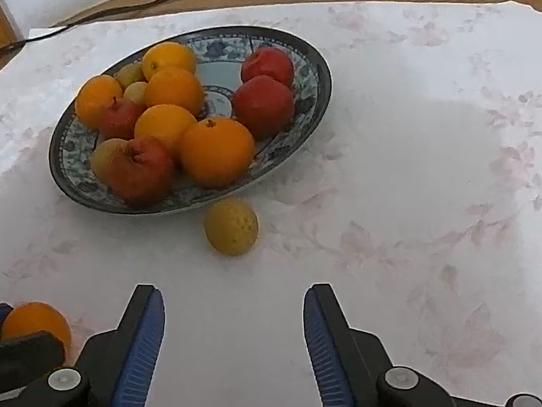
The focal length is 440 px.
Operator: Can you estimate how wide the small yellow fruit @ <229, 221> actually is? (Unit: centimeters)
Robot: Approx. 2.3 cm
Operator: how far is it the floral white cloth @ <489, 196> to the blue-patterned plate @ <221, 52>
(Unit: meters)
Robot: Approx. 0.208 m
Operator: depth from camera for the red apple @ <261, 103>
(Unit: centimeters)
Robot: Approx. 21.6 cm
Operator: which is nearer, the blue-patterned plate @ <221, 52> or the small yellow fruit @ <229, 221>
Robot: The small yellow fruit
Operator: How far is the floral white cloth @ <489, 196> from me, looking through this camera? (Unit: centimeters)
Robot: Approx. 17.8 cm
